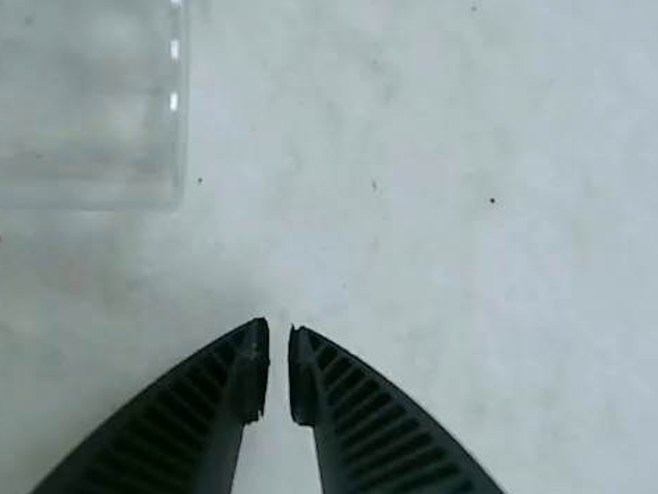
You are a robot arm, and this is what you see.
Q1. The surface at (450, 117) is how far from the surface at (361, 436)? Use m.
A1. 0.105 m

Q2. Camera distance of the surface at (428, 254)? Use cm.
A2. 17.4 cm

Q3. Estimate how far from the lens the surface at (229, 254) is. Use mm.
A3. 157 mm

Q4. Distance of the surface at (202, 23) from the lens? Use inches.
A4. 6.2 in

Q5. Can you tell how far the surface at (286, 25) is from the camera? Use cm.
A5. 16.5 cm

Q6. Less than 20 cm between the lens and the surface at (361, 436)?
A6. yes

